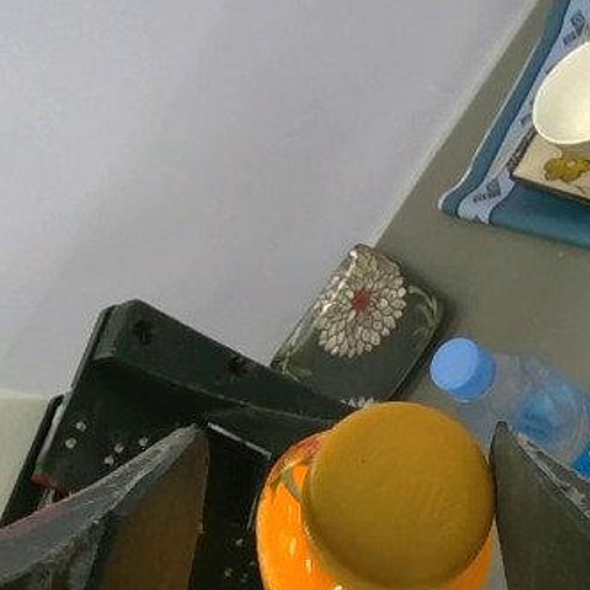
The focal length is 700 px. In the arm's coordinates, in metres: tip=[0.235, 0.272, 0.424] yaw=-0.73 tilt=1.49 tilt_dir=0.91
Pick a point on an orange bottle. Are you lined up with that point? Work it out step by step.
Orange bottle: at (375, 507)
Spot straight below the gripper: (348, 439)
Gap right in the picture ~ 0.004 m
Gap up in the picture ~ -0.015 m
Picture right, in the arm's axes = (cos(yaw), sin(yaw)) = (cos(-0.73), sin(-0.73)) = (0.745, -0.667)
Picture up, in the arm's axes = (-sin(yaw), cos(yaw)) = (0.667, 0.745)
Move = gap right * picture right + gap up * picture up = 0.004 * (0.745, -0.667) + (-0.015) * (0.667, 0.745) = (-0.007, -0.014) m
New position = tip + move = (0.235, 0.272) + (-0.007, -0.014) = (0.228, 0.258) m
Distance to move = sqrt((-0.007)**2 + (-0.014)**2) = 0.016 m
Lined up (within 0.02 m)? 0.016 < 0.02, so yes
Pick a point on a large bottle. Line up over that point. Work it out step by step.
Large bottle: at (518, 391)
Spot straight below the gripper: (348, 439)
Gap right in the picture ~ -0.064 m (as if seen from straight overhead; perspective puts the point's pixel right of the landing spot)
Gap up in the picture ~ 0.140 m
Picture right, in the arm's axes = (cos(yaw), sin(yaw)) = (cos(-0.73), sin(-0.73)) = (0.745, -0.667)
Picture up, in the arm's axes = (-sin(yaw), cos(yaw)) = (0.667, 0.745)
Move = gap right * picture right + gap up * picture up = -0.064 * (0.745, -0.667) + 0.140 * (0.667, 0.745) = (0.046, 0.147) m
New position = tip + move = (0.235, 0.272) + (0.046, 0.147) = (0.281, 0.419) m
Distance to move = sqrt(0.046**2 + 0.147**2) = 0.154 m
Lined up before moving (within 0.02 m)? 0.154 >= 0.02, so no
